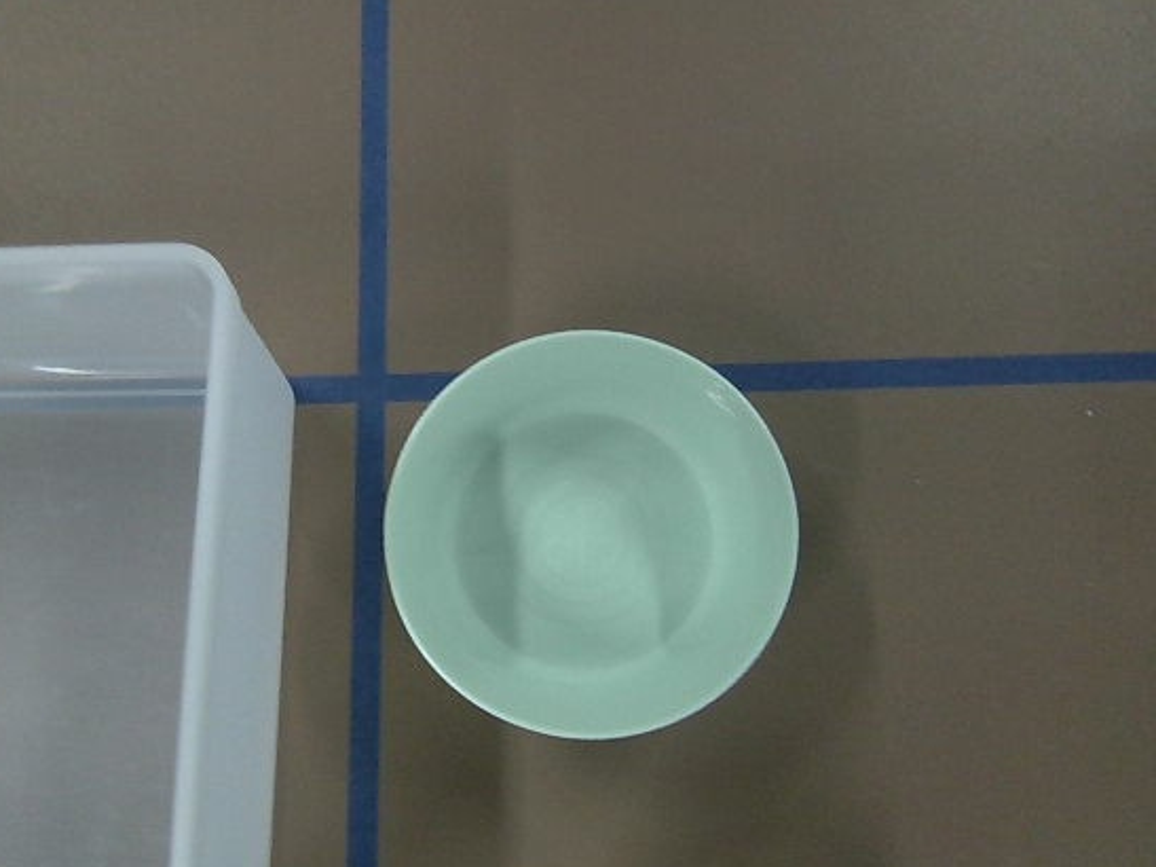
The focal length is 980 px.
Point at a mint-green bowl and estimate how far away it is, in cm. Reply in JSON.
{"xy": [594, 523], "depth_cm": 32.8}
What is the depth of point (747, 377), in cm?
33.5
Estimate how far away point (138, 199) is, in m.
0.357
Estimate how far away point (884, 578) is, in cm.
32.2
